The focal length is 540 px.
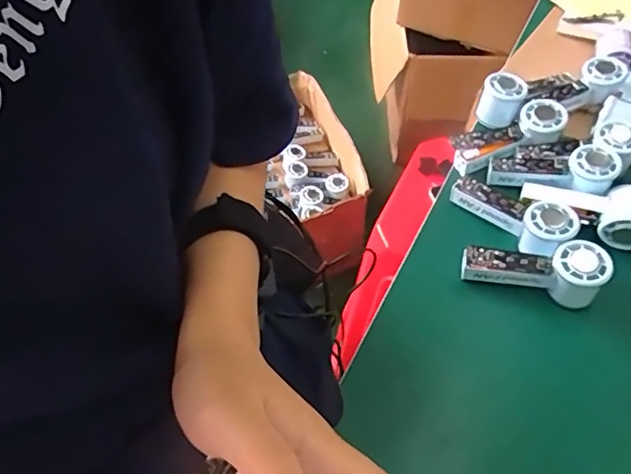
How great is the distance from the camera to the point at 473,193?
66.5 cm

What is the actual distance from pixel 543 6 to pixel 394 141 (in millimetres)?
731

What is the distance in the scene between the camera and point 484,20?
1280mm

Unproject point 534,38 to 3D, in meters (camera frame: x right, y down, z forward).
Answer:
(0.375, -0.340, 0.925)

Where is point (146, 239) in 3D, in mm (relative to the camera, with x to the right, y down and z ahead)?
(-78, 1, 248)

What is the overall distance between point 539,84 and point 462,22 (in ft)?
2.071

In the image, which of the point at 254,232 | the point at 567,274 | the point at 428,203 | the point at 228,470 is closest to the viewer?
the point at 228,470

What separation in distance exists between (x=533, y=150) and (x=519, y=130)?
0.032 meters

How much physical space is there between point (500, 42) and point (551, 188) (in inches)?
28.71

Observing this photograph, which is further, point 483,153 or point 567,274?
point 483,153

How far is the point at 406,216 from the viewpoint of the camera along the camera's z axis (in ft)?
3.106

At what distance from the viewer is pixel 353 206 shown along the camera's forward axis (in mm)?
1275

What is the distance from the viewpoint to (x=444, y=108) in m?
1.456

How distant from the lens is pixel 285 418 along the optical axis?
0.695 ft

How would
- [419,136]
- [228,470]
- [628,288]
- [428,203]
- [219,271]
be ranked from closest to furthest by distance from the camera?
[228,470], [219,271], [628,288], [428,203], [419,136]

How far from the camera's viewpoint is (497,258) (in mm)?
609

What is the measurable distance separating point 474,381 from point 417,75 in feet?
3.361

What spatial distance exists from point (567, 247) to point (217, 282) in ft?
1.508

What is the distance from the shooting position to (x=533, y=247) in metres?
0.619

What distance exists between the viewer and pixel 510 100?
0.733 meters

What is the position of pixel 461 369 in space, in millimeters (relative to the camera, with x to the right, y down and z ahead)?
(184, 167, 682)

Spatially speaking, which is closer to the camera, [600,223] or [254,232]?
[254,232]

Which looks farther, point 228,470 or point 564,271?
point 564,271
